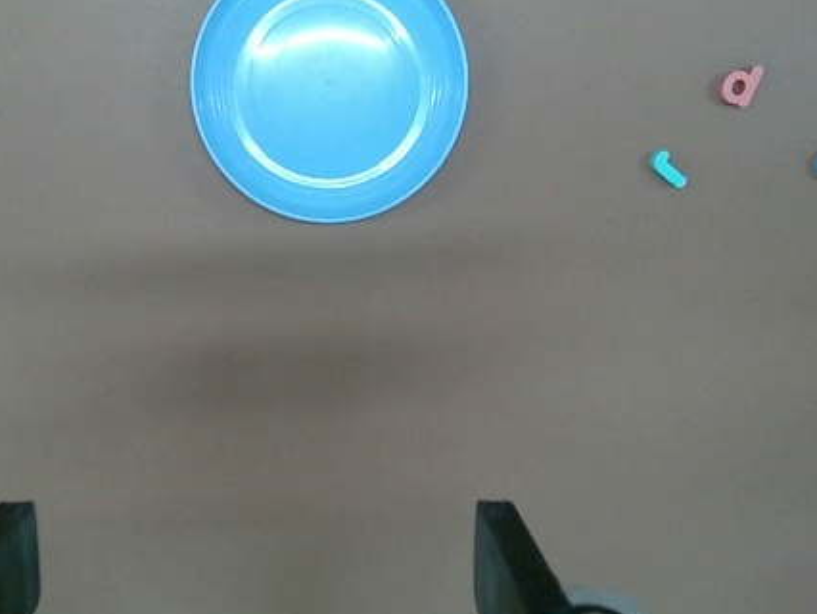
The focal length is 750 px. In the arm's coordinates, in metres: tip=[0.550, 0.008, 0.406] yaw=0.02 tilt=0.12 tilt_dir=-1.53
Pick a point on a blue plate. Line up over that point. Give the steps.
Blue plate: at (330, 70)
Going straight down, the gripper lands at: (289, 209)
Gap right in the image: about 0.032 m
Gap up in the image: about 0.100 m
Image right, in the arm's axes = (cos(yaw), sin(yaw)) = (cos(0.02), sin(0.02)) = (1.000, 0.020)
Image up, in the arm's axes = (-sin(yaw), cos(yaw)) = (-0.020, 1.000)
Move = gap right * image right + gap up * image up = 0.032 * (1.000, 0.020) + 0.100 * (-0.020, 1.000) = (0.030, 0.101) m
Goal = tip + move = (0.550, 0.008) + (0.030, 0.101) = (0.580, 0.109) m
Length of the move = sqrt(0.030^2 + 0.101^2) = 0.105 m
Lined up to begin with (within 0.02 m)? 0.105 >= 0.02, so no
